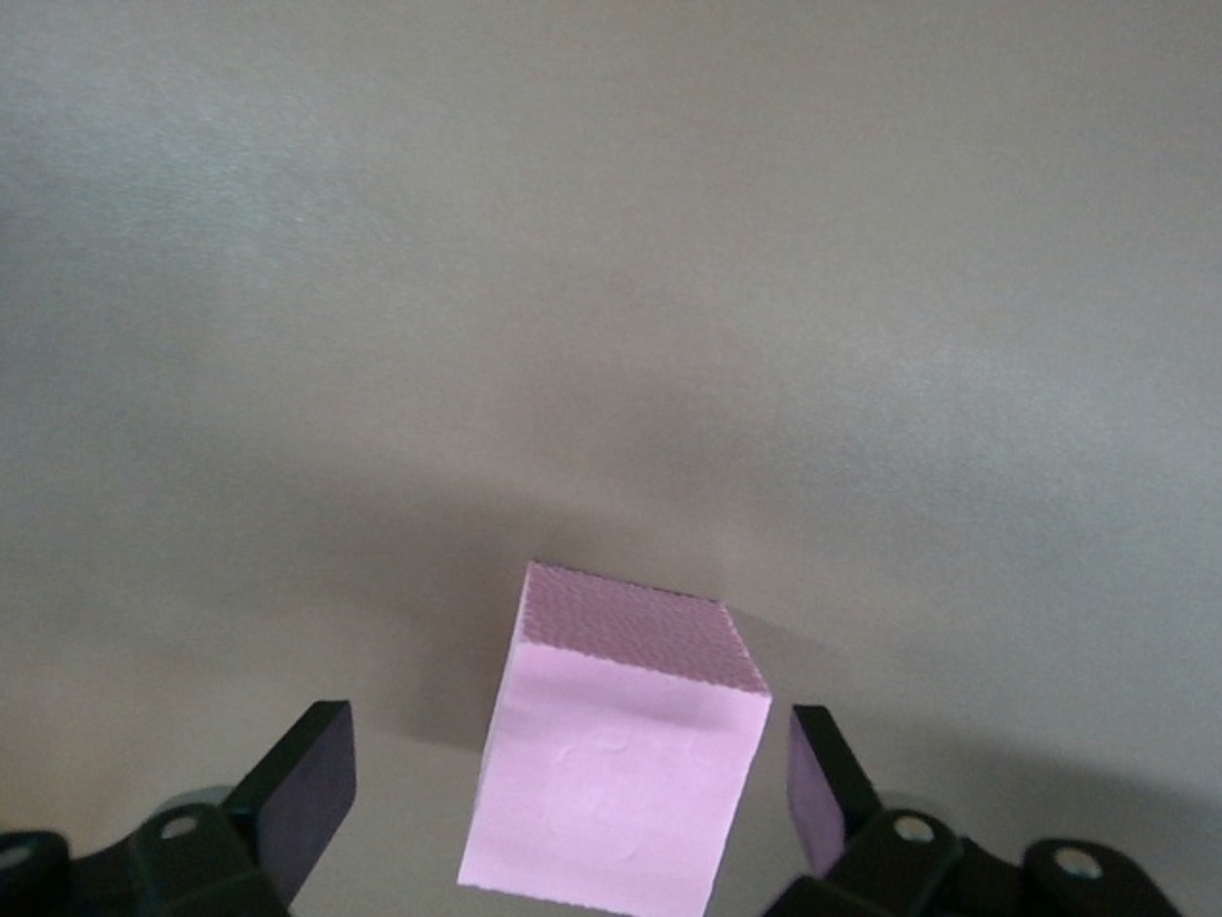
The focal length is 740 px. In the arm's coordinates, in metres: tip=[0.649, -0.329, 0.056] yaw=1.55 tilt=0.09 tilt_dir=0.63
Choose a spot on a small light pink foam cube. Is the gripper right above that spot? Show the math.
Small light pink foam cube: at (634, 698)
Spot straight below the gripper: (570, 740)
Error right in the picture ≈ 0.014 m
Error up in the picture ≈ 0.010 m
Picture right, in the arm's axes = (cos(yaw), sin(yaw)) = (cos(1.55), sin(1.55)) = (0.021, 1.000)
Picture up, in the arm's axes = (-sin(yaw), cos(yaw)) = (-1.000, 0.021)
Move = error right × picture right + error up × picture up = 0.014 × (0.021, 1.000) + 0.010 × (-1.000, 0.021) = (-0.010, 0.014) m
Target = tip + move = (0.649, -0.329) + (-0.010, 0.014) = (0.639, -0.315) m
Length of the move = √((-0.010)² + 0.014²) = 0.017 m
Lined up (within 0.02 m)? 0.017 < 0.02, so yes
